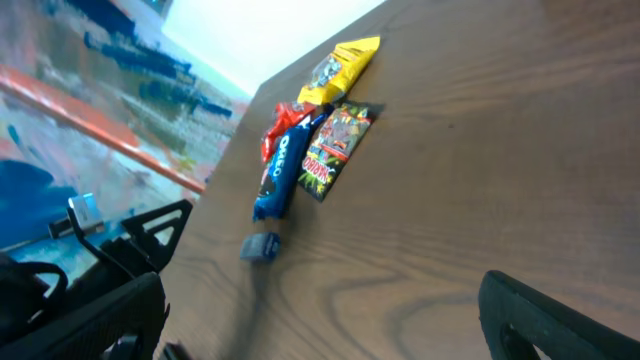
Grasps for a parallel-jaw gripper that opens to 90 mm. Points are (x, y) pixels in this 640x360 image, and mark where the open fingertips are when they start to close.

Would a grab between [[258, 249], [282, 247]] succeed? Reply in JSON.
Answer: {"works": false, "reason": "finger_hits_object"}

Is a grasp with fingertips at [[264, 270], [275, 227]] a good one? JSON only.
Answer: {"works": true}

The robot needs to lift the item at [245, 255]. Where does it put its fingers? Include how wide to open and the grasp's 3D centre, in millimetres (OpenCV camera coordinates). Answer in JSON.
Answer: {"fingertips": [[253, 271], [270, 228]], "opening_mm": 72, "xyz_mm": [-84, 111, 504]}

